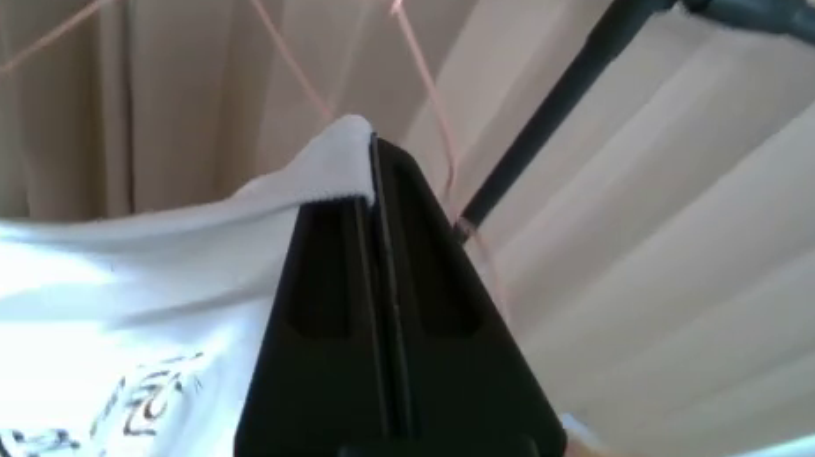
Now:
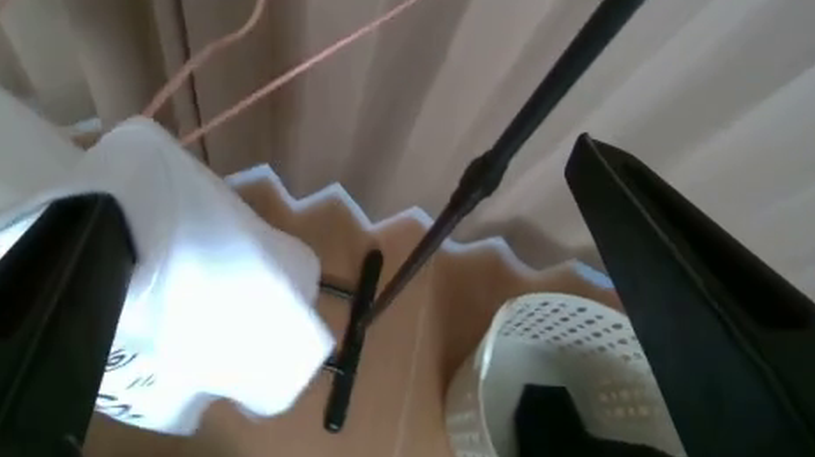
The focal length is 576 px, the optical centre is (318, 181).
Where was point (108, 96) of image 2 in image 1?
[45, 203]
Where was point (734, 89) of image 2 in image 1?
[628, 227]
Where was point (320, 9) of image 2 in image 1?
[270, 133]
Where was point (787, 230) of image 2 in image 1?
[684, 361]
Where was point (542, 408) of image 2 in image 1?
out of view
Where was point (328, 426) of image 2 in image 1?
out of view
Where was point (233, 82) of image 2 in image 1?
[179, 195]
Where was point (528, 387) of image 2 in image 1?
out of view
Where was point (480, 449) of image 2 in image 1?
out of view
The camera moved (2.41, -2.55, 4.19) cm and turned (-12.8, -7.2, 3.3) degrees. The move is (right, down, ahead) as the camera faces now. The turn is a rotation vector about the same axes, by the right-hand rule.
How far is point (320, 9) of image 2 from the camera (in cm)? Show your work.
In image 1: (270, 133)
Lens distortion: small
Corrected for the turn = (270, 133) rotated by (12.8, 7.2, -3.3) degrees = (336, 0)
Disparity in x = 336 − 320 = 16 px
Pixels from centre = 336 − 318 = 18 px
Depth = (focal length × move right − pixels from centre × move ahead) / disparity = (576 × 2.41 − 18 × 4.19) / 16 = (1388.16 − 75.42) / 16 = 1312.74 / 16 = 82.0 cm
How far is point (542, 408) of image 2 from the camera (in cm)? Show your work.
In image 1: out of view, so can't triangulate
Estimated depth ≈ 127.6 cm
